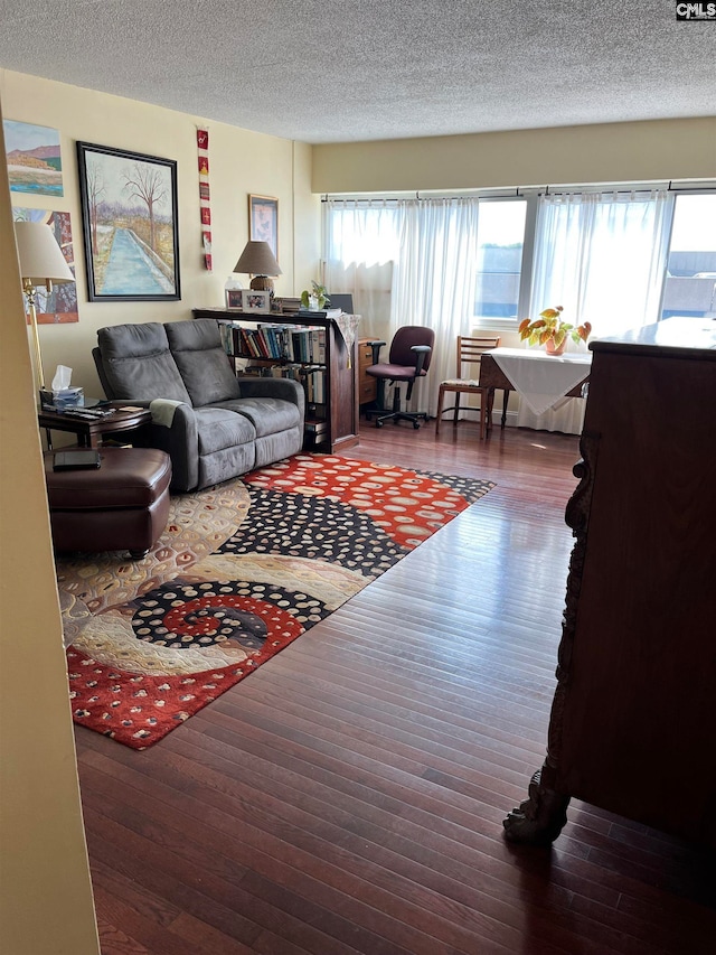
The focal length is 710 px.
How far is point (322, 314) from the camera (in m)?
5.512
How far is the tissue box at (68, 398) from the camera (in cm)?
412.9
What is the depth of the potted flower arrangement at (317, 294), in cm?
564.1
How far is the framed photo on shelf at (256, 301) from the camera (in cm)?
578.1
